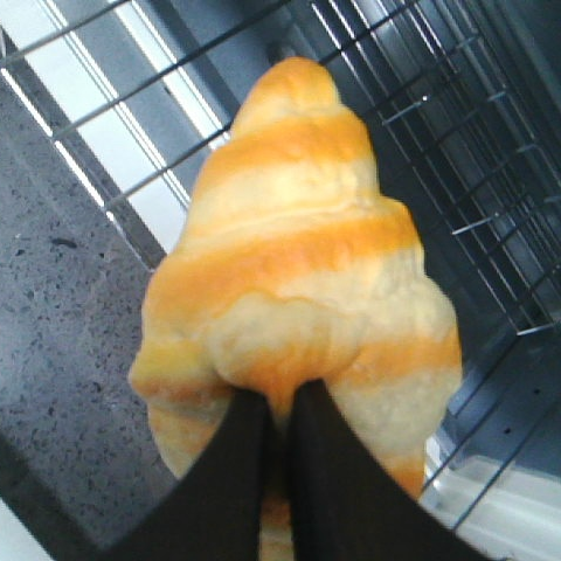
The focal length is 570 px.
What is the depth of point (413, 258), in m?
0.140
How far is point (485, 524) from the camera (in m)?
0.224
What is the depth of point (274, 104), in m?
0.141
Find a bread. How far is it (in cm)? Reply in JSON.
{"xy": [293, 281], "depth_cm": 12.0}
